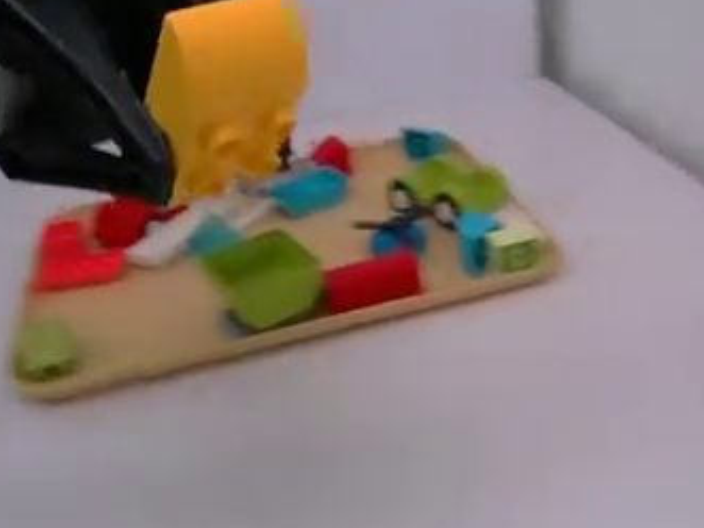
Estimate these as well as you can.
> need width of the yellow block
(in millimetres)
40 mm
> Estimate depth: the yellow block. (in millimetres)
188 mm
